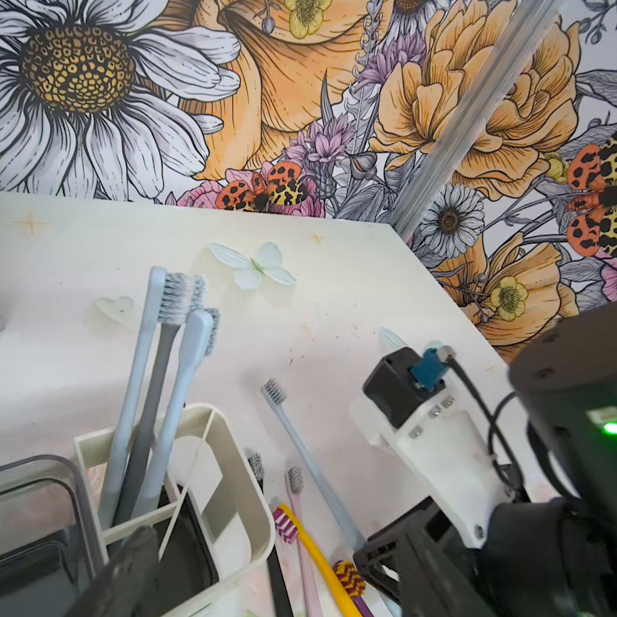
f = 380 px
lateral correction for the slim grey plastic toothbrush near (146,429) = left
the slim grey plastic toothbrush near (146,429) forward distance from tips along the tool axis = 79 mm
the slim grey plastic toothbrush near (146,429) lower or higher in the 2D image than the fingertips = higher
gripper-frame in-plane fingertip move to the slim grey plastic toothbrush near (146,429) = left 63 mm and down 32 mm
